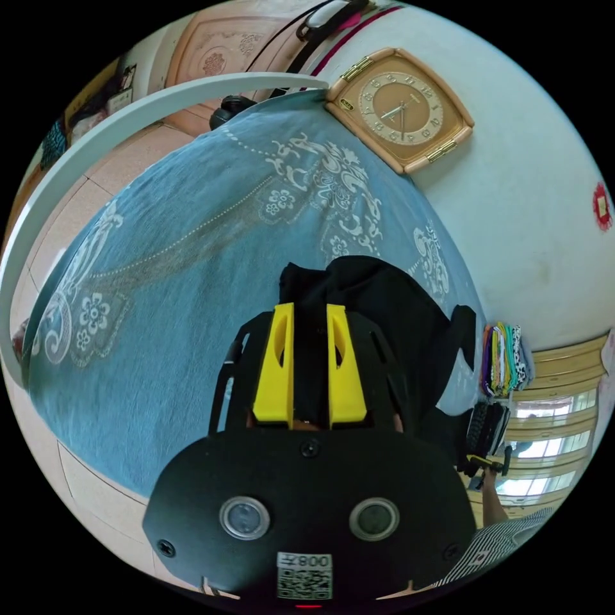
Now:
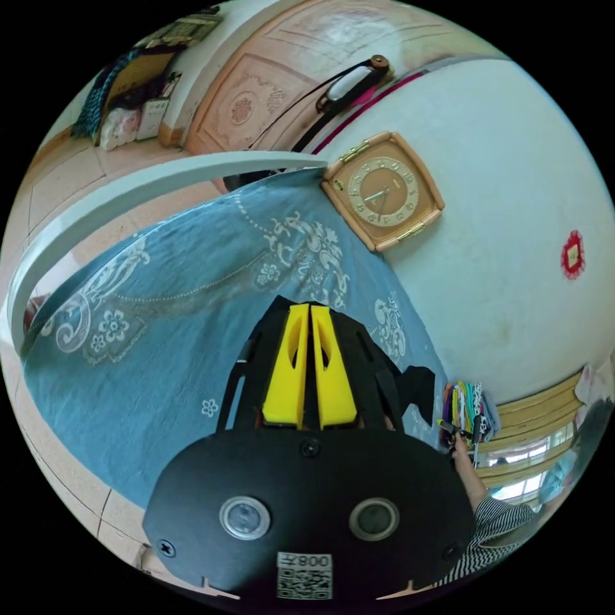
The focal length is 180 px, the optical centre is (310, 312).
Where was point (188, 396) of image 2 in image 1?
[196, 378]
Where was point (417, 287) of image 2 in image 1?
[453, 216]
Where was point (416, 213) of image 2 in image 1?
[444, 130]
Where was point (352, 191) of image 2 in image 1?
[364, 109]
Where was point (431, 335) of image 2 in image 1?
[470, 270]
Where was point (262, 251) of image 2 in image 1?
[267, 176]
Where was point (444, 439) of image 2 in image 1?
[484, 385]
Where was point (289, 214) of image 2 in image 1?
[293, 135]
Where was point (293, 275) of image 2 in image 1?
[312, 199]
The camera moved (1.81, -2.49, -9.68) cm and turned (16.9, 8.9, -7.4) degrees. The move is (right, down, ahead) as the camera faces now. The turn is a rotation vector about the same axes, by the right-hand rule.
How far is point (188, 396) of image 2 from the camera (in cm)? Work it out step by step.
Match in image 1: (196, 378)
Lens distortion: too large to triangulate
Depth by eye ≈ 23.0 cm
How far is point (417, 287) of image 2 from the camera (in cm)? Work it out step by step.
Match in image 1: (453, 216)
Lens distortion: too large to triangulate
Depth by eye ≈ 105.4 cm
